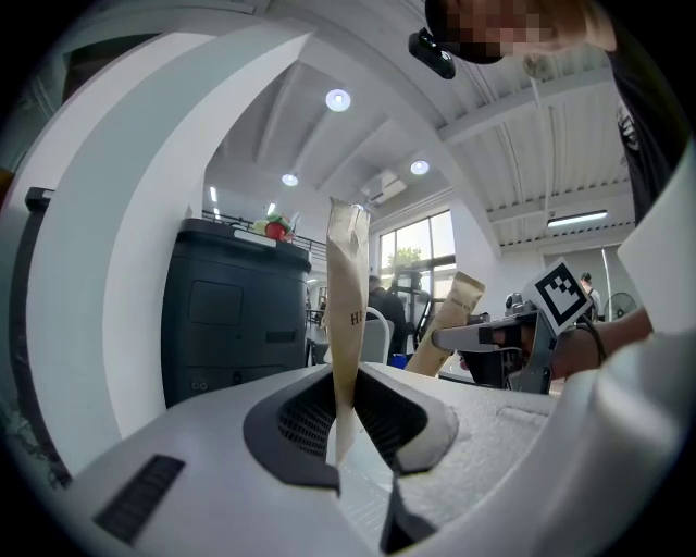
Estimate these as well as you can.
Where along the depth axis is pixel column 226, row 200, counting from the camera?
It's 4.78 meters away.
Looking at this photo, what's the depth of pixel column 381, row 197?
It's about 5.96 meters away.
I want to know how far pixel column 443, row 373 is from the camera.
Its depth is about 0.84 meters.
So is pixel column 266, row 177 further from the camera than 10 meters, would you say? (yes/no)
no
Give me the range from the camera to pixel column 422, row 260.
Looks like 5.75 meters.
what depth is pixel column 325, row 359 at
0.46 meters, roughly.
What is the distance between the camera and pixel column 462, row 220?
It's roughly 4.30 meters from the lens.
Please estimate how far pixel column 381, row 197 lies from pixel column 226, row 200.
Looks like 5.81 meters.
